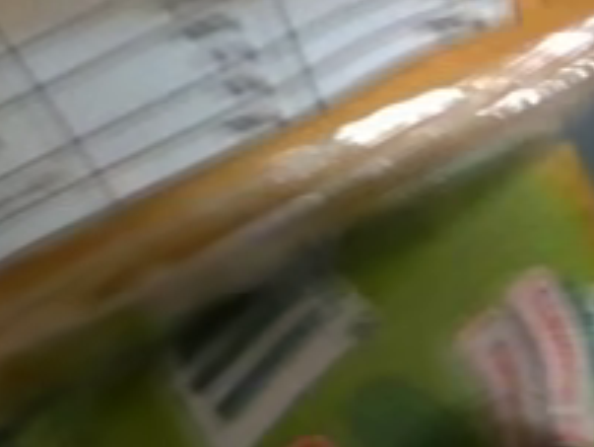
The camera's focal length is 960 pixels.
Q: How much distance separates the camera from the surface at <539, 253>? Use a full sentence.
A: From where the picture was taken, the surface at <539, 253> is about 8.6 cm away.
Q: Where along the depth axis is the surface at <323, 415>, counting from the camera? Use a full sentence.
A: From where the picture was taken, the surface at <323, 415> is about 8.2 cm away.
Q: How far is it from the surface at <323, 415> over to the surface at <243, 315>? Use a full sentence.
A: The surface at <243, 315> lies at a distance from the surface at <323, 415> of about 1.2 cm.
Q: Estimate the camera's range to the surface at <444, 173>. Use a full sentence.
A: The distance between the camera and the surface at <444, 173> comes out to 8.3 cm.
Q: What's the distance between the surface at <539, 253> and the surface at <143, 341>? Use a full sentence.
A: The surface at <539, 253> and the surface at <143, 341> are 3.6 cm apart.
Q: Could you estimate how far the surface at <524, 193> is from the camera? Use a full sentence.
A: The surface at <524, 193> lies at roughly 8.8 cm from the camera.
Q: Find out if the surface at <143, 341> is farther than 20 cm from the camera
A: No
